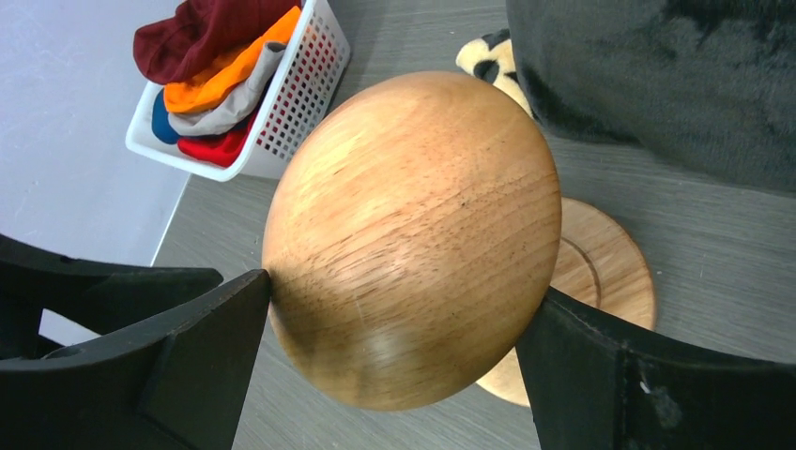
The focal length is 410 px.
To grasp the white basket @ (316, 58), the jaws have to slide left.
Projected onto the approach axis, the distance from the fingertips to the white basket @ (316, 58) comes to 37.3 centimeters.
